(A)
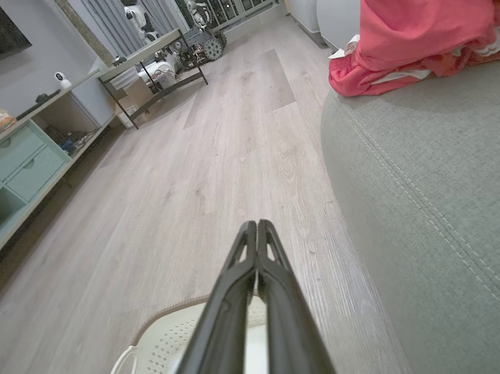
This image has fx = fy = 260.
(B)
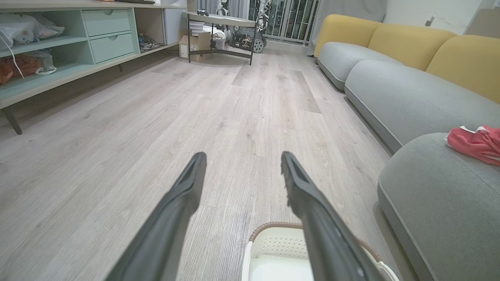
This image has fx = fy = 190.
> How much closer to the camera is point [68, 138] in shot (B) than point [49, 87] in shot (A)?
1.36 metres
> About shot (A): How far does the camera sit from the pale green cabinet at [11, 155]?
About 1.40 metres
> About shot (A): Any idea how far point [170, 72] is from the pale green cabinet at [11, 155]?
About 1.92 metres
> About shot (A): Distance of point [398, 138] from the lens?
About 0.29 metres
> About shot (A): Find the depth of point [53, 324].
About 0.89 metres
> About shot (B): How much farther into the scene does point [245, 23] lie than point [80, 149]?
About 1.29 metres
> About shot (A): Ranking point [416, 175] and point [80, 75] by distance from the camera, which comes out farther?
Point [80, 75]
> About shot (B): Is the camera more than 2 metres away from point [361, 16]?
Yes
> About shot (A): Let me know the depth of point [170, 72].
About 2.91 metres
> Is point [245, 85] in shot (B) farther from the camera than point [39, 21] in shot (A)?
No
